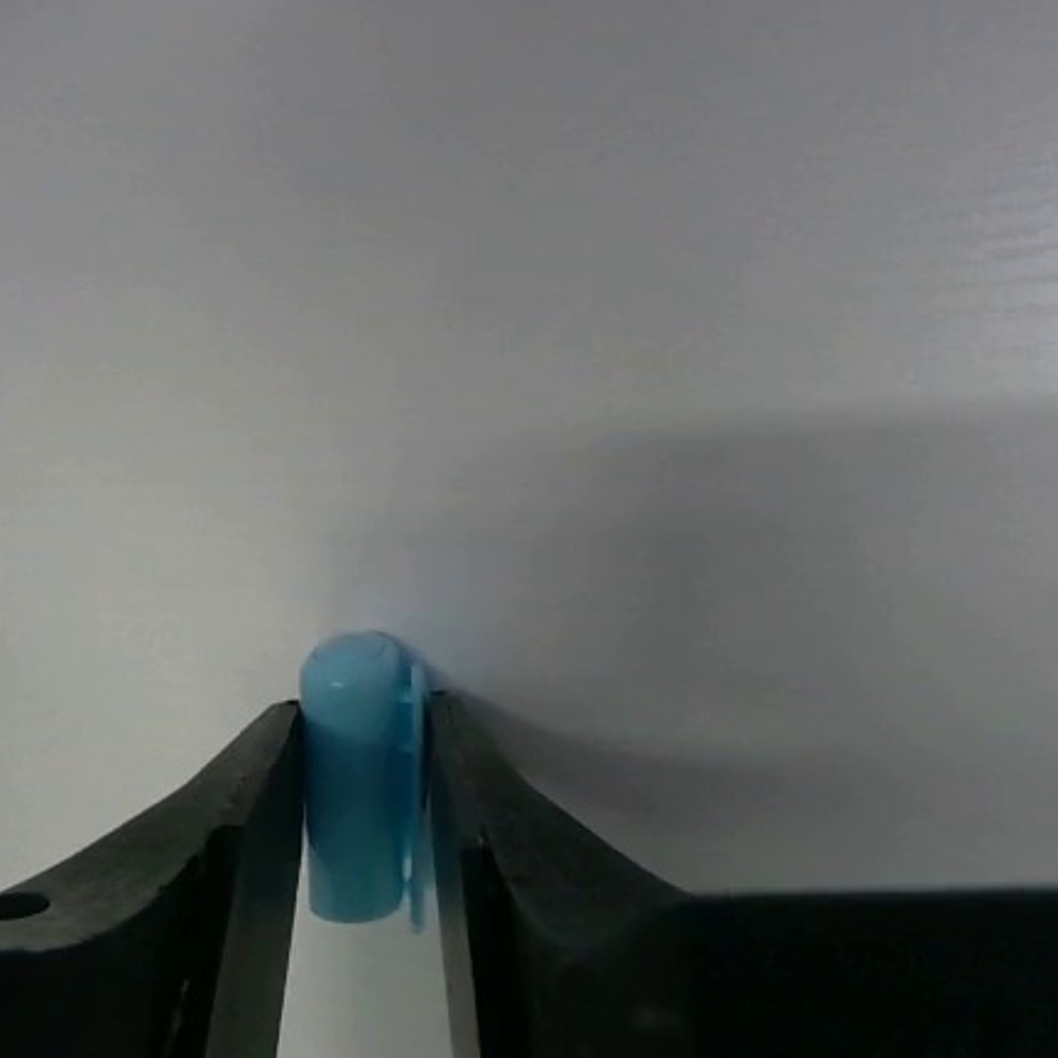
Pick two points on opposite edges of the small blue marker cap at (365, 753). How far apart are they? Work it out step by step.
True span ≈ 4.4 cm
Edges: (364, 632), (368, 921)
Apparent span = √((368 − 364)² + (921 − 632)²) = 289 px
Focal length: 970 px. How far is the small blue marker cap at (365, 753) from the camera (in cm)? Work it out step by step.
Distance = focal length × true span ÷ apparent span = 970 × 4.4 ÷ 289 = 14.8 cm
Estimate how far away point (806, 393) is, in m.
0.115
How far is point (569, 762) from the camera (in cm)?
13.9
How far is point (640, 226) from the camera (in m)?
0.124
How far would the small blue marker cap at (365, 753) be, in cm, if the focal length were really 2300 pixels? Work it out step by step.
Distance = focal length × true span ÷ apparent span = 2300 × 4.4 ÷ 289 = 35.0 cm
